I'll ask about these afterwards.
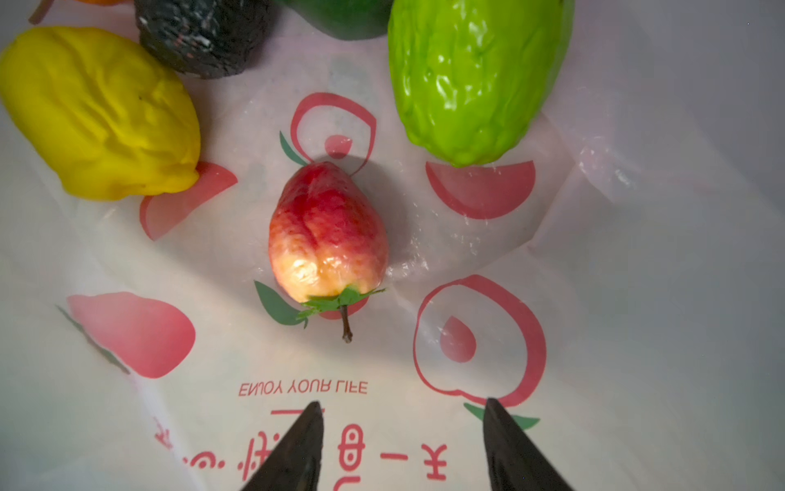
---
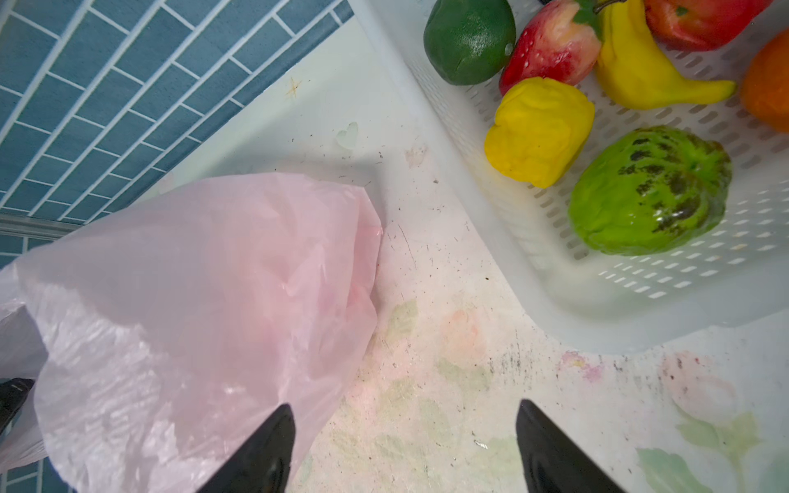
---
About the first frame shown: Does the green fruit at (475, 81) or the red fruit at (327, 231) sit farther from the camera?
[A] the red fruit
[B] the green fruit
A
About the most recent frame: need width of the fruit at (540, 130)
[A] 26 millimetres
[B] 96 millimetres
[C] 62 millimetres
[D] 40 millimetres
C
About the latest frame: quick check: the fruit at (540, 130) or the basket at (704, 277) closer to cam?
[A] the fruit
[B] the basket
B
